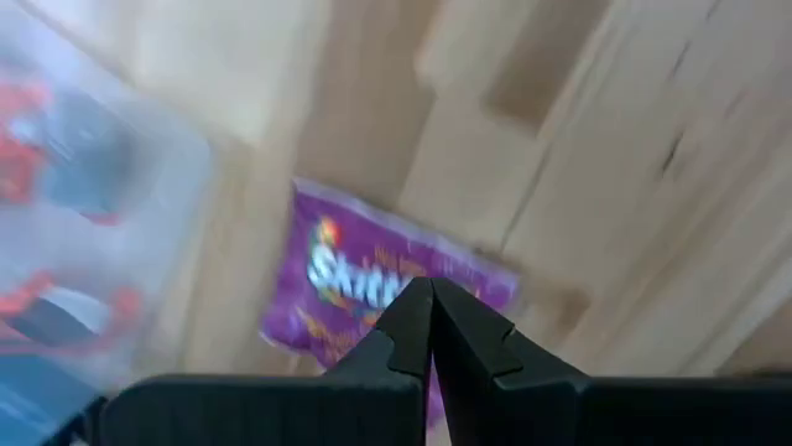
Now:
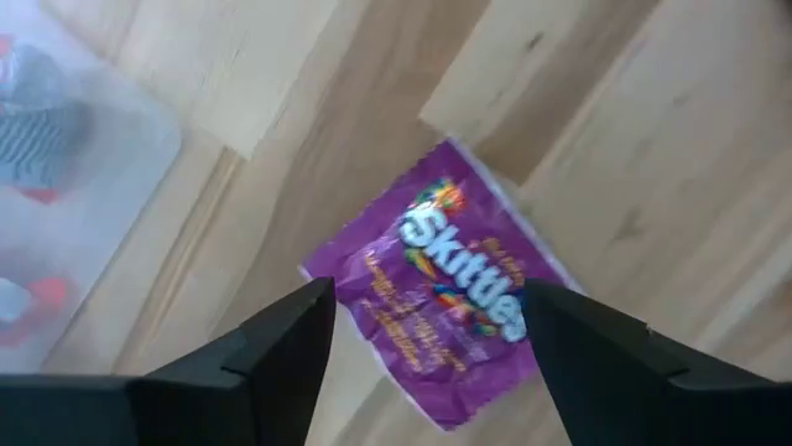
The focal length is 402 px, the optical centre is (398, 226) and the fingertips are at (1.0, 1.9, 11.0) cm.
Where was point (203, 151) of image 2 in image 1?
[220, 151]
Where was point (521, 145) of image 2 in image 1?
[532, 84]
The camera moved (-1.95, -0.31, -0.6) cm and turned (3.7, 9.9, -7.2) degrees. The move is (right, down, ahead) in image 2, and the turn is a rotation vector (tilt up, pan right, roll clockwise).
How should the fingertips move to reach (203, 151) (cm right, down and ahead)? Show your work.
In image 1: (220, 151)
Lens distortion: small
Corrected for the turn = (220, 151) rotated by (-3.7, -9.9, 7.2) degrees = (143, 144)
Disparity in x = 143 - 203 = -60 px
Pixels from centre = 143 - 398 = -255 px
Depth = (focal length × move right - pixels from centre × move ahead) / disparity = (402 × (-1.95) - (-255) × (-0.6)) / (-60) = (-783.9 - 153) / (-60) = -936.9 / (-60) = 15.6 cm
Right of the camera = (x - centre x) × depth / focal length = (203 - 398) × 15.6 / 402 = -7.6 cm
Down from the camera = (y - centre y) × depth / focal length = (151 - 226) × 15.6 / 402 = -2.9 cm
Offset = (right, down, depth) - fingertips = (-7.6, -2.9, 15.6) - (1.0, 1.9, 11.0) = (-8.6, -4.8, 4.6) cm
If I closed now, would that point be between the fingertips? no
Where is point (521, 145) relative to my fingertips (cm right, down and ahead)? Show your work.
In image 1: (532, 84)
Lens distortion: small
Corrected for the turn = (532, 84) rotated by (-3.7, -9.9, 7.2) degrees = (471, 130)
Disparity in x = 471 - 521 = -50 px
Pixels from centre = 471 - 398 = 73 px
Depth = (focal length × move right - pixels from centre × move ahead) / disparity = (402 × (-1.95) - 73 × (-0.6)) / (-50) = (-783.9 - (-43.8)) / (-50) = -740.1 / (-50) = 14.8 cm
Right of the camera = (x - centre x) × depth / focal length = (521 - 398) × 14.8 / 402 = 4.5 cm
Down from the camera = (y - centre y) × depth / focal length = (145 - 226) × 14.8 / 402 = -3.0 cm
Offset = (right, down, depth) - fingertips = (4.5, -3.0, 14.8) - (1.0, 1.9, 11.0) = (3.5, -4.9, 3.8) cm
If I closed now, would that point be between the fingertips? no
